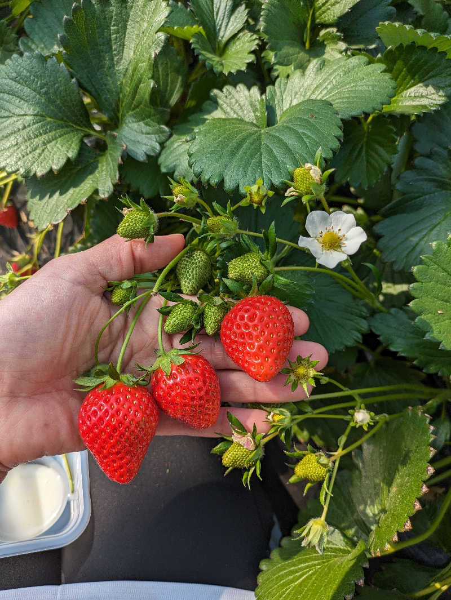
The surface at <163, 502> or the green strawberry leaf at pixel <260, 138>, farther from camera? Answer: surface at <163, 502>
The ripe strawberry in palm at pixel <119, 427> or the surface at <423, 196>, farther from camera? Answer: surface at <423, 196>
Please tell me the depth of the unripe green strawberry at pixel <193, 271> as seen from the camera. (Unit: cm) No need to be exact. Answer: 42
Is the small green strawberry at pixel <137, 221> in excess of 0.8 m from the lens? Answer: Nope
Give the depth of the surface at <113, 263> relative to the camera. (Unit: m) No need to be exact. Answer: 0.45
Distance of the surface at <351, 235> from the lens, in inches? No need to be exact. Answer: 17
